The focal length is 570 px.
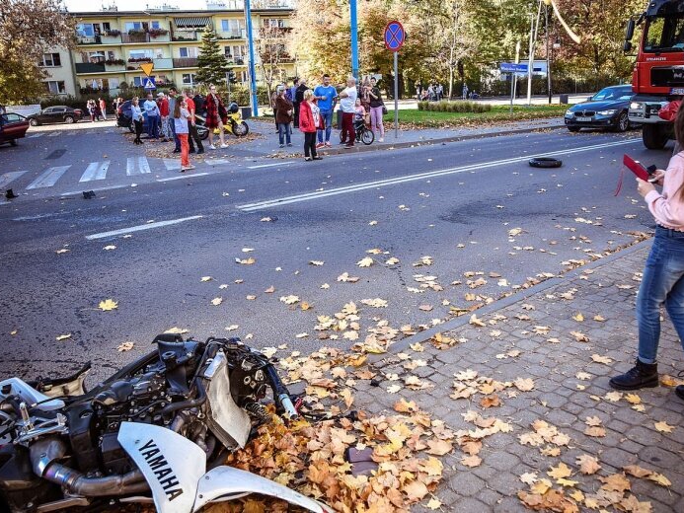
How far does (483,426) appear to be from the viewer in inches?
142

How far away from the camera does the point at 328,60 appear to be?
46.7 metres

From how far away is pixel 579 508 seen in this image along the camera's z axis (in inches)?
114

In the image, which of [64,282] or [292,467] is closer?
[292,467]

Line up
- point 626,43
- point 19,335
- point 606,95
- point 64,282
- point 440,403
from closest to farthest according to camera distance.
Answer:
point 440,403, point 19,335, point 64,282, point 626,43, point 606,95

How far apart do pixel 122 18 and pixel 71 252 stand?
2881 inches

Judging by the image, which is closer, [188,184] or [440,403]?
[440,403]

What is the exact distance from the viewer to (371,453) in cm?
336

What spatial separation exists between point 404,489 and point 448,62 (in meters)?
49.0

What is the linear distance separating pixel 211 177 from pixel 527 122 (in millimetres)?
18241

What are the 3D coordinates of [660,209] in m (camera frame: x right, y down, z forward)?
(1.99, -0.29, 3.52)

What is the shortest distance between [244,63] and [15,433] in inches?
3017

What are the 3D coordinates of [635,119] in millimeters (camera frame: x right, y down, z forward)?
(7894, -3680, 15179)

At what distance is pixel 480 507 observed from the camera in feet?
9.65

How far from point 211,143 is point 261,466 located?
18771mm

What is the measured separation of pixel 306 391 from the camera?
13.5 feet

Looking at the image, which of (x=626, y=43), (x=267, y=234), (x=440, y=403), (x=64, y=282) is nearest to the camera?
(x=440, y=403)

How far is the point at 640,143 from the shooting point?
17.2 m

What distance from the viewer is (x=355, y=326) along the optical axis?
5202 mm

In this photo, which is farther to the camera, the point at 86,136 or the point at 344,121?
the point at 86,136

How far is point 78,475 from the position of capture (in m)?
2.51

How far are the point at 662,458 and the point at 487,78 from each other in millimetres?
63669

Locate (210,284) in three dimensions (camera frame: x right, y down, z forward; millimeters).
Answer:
(-1475, 317, 6370)
